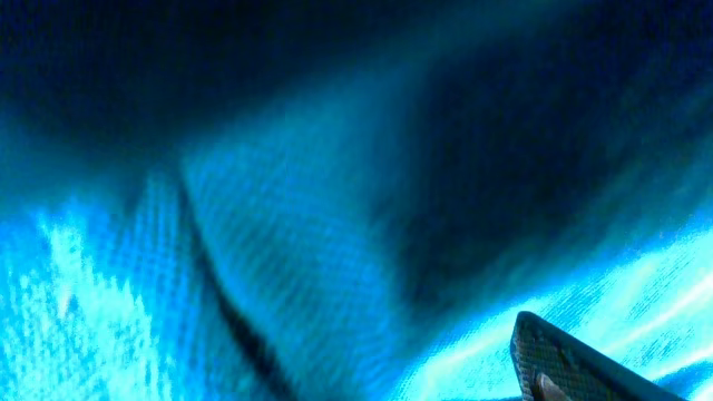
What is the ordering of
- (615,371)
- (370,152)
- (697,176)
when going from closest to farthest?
(615,371), (370,152), (697,176)

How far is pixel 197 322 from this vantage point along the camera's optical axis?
3.44 inches

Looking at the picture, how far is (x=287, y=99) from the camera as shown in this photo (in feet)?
0.25

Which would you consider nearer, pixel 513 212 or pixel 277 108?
pixel 277 108

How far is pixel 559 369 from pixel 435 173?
0.165 feet

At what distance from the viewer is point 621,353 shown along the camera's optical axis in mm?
134

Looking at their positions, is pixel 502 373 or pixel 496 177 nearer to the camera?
pixel 496 177

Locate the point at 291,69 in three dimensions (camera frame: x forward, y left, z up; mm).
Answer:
(75, 14, 27)

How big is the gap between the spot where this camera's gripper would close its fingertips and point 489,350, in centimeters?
5.1

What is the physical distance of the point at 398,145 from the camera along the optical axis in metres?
0.09

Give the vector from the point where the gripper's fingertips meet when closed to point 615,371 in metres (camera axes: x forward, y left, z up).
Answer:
(-0.032, -0.046, 0.004)

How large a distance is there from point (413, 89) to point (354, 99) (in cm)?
1.4

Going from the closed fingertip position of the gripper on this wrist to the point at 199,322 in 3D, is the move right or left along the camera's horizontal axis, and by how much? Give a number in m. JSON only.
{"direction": "left", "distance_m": 0.037}

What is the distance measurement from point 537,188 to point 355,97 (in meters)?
0.06

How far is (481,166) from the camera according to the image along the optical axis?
93 mm

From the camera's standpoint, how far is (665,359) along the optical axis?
0.463 feet

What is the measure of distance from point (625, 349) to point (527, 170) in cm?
9.1

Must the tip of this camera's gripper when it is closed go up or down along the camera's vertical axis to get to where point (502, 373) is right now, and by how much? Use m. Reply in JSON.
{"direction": "down", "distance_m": 0.025}

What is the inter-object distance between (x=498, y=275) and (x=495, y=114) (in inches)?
1.87

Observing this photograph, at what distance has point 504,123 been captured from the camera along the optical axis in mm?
90

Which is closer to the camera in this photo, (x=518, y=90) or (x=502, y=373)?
(x=518, y=90)

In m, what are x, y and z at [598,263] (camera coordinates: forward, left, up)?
(0.114, -0.077, -0.020)

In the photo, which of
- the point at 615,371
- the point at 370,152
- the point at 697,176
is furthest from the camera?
the point at 697,176

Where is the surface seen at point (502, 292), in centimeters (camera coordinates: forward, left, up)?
(10.9, -4.4, -2.8)

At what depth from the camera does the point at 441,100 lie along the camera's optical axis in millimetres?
85

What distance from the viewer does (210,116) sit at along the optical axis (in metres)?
0.07

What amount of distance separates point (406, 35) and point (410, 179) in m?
0.03
